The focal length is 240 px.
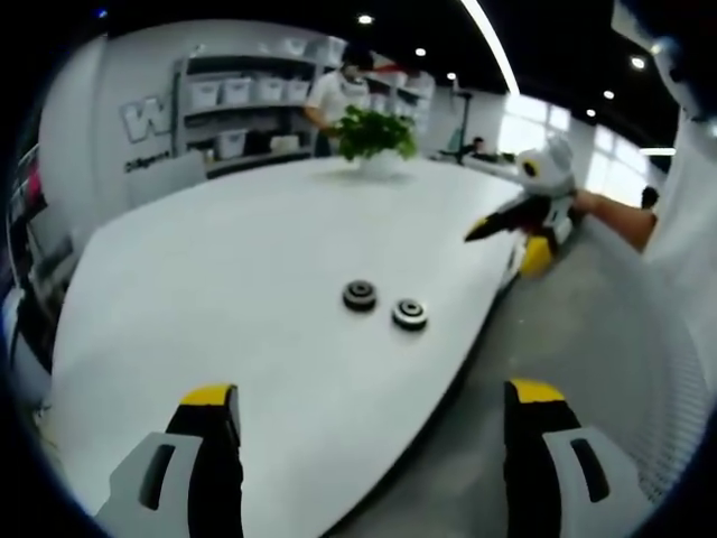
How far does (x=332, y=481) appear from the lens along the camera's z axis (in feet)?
0.43

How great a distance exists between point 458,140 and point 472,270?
6.424 feet

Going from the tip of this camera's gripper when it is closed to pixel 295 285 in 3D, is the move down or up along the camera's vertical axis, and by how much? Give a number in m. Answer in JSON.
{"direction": "up", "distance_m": 0.047}

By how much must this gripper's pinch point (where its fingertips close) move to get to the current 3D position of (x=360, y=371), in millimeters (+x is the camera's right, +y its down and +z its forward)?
(-9, 33, 103)

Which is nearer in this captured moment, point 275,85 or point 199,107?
point 199,107

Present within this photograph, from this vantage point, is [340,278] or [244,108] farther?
[244,108]

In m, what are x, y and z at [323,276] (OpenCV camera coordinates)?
(-0.062, -0.001, 0.341)

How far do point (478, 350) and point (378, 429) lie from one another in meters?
0.16

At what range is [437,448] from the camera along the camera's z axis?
0.536 ft

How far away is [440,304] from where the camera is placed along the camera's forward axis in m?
0.31

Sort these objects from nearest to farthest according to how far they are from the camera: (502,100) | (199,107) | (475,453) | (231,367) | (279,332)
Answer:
(475,453)
(231,367)
(279,332)
(199,107)
(502,100)

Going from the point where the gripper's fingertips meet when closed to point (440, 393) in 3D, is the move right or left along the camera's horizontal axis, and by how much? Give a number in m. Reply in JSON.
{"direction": "right", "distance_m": 0.068}

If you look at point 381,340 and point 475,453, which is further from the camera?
point 381,340

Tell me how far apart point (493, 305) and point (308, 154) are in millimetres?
2913

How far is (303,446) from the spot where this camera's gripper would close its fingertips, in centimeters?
10.2

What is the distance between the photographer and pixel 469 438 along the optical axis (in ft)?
0.55

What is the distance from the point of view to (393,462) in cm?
14.7

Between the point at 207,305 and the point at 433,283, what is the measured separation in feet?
1.06

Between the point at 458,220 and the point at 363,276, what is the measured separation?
0.38 meters

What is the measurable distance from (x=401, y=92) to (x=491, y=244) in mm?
3909

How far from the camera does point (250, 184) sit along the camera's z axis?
0.79 m

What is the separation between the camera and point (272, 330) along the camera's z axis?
25.1 centimetres

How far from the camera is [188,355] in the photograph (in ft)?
0.66

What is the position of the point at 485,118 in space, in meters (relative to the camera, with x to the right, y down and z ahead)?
(2.474, -3.287, 3.687)

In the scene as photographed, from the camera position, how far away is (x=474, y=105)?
370.5cm

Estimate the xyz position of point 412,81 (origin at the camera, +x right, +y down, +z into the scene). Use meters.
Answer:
(0.797, -3.346, 3.014)

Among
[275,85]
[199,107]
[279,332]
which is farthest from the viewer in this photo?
[275,85]
